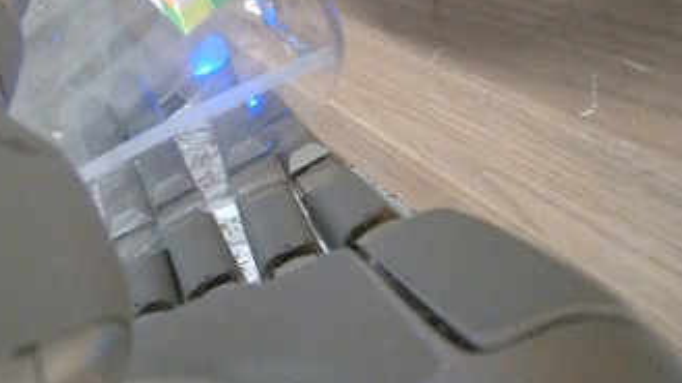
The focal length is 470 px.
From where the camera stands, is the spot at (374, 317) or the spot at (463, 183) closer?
The spot at (374, 317)

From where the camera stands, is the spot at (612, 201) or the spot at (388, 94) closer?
The spot at (612, 201)

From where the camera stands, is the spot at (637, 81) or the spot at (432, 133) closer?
The spot at (637, 81)

